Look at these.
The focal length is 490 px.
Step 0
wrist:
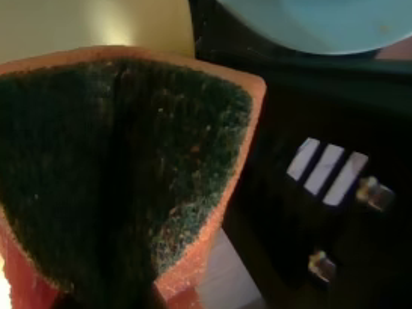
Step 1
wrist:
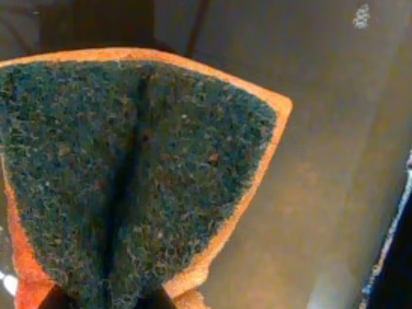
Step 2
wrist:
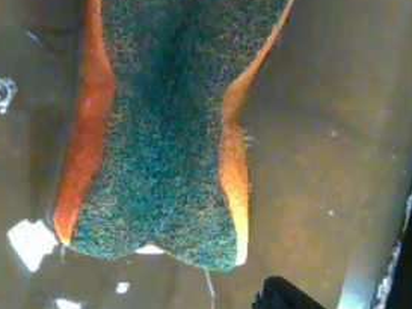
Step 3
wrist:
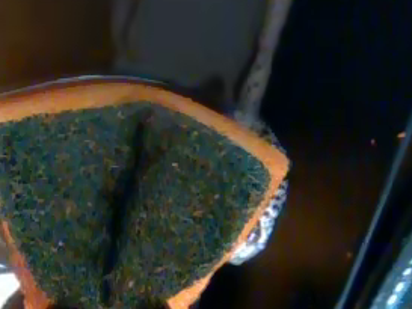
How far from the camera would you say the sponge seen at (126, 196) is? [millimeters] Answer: 79 millimetres.
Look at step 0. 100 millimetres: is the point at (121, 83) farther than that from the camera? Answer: No.
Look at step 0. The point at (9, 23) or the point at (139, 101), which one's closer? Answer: The point at (139, 101).
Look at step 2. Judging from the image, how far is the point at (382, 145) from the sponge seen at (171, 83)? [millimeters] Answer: 78 millimetres.
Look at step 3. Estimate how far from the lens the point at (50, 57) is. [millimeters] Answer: 91 millimetres.
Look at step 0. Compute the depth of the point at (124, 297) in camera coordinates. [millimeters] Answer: 80 millimetres.
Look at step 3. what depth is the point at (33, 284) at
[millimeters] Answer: 75 millimetres.
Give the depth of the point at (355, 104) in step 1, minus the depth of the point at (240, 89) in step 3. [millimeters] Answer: 33 millimetres.
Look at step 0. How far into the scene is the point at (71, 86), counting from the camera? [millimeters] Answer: 76 millimetres.
